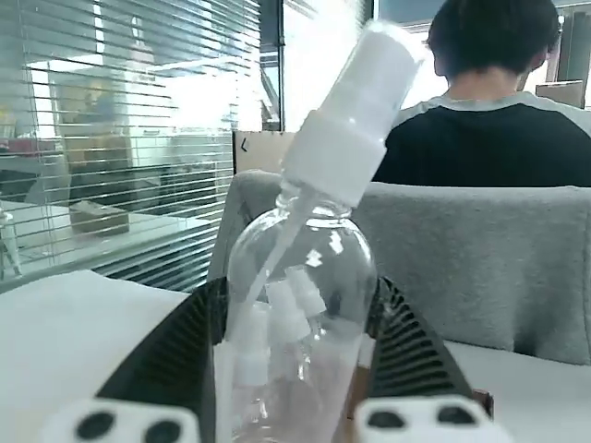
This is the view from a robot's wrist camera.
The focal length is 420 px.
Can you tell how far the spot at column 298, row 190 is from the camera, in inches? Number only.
4.3
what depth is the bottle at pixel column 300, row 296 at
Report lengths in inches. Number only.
4.7
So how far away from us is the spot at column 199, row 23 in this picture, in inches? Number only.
51.2
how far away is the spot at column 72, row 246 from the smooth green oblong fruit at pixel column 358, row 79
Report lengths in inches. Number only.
Not in this picture.
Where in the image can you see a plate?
Not found.
